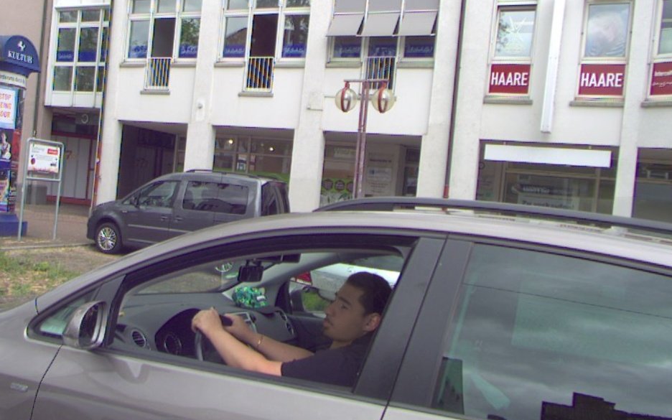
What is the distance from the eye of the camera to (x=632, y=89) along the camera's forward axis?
52.1 feet

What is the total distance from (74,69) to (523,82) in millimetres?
13910

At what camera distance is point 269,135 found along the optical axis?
20767mm

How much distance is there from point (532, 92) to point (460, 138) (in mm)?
1750

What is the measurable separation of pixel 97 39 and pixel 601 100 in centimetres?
1689

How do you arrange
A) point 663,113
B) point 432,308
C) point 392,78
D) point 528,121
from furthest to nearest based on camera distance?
point 392,78
point 528,121
point 663,113
point 432,308

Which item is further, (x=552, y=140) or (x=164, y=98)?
(x=164, y=98)

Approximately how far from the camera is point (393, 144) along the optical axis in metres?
20.2

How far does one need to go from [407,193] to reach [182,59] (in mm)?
7461

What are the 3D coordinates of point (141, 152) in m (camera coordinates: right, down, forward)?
(-8.05, -2.31, 28.54)

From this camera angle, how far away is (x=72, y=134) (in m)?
25.6

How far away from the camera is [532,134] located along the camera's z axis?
54.3 feet

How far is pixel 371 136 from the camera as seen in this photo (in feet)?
61.1

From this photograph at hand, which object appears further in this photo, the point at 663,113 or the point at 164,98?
the point at 164,98

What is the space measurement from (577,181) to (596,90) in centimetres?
564

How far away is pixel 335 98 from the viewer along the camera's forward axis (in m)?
18.1

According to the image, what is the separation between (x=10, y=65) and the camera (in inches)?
541

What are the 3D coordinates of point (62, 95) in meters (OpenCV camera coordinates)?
(-9.11, -3.70, 22.50)

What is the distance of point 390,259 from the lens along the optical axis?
6.87 ft

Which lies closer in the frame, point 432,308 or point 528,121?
point 432,308

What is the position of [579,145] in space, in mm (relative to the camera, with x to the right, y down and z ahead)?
(5124, -1347, 16458)

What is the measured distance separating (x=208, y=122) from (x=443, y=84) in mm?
6298

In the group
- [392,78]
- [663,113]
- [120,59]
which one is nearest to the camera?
[663,113]
